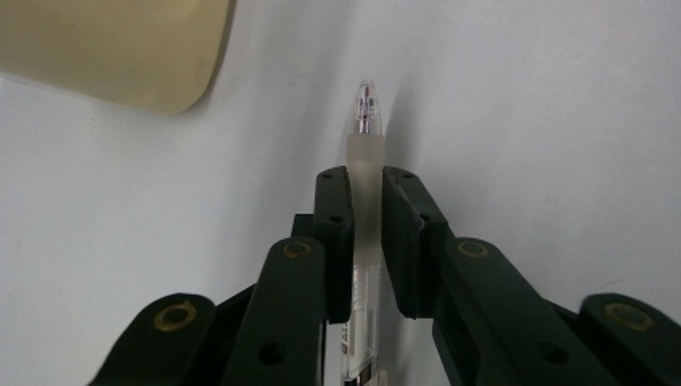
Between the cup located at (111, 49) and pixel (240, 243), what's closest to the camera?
The cup located at (111, 49), I think.
